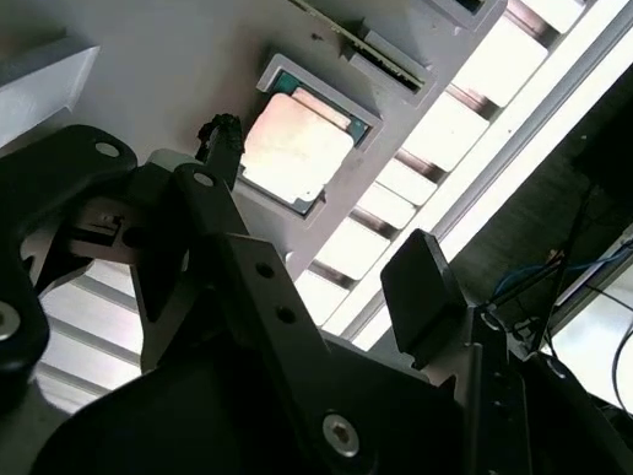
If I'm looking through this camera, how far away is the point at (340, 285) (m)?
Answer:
0.288 m from the camera.
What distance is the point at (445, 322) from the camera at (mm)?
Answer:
About 130 mm from the camera.
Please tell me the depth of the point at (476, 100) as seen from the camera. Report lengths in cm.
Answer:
The point at (476, 100) sits about 23.7 cm away.
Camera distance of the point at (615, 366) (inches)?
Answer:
Roughly 52.4 in.
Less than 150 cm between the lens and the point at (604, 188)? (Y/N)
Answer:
Y.
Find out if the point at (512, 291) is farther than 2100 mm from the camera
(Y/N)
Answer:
N.
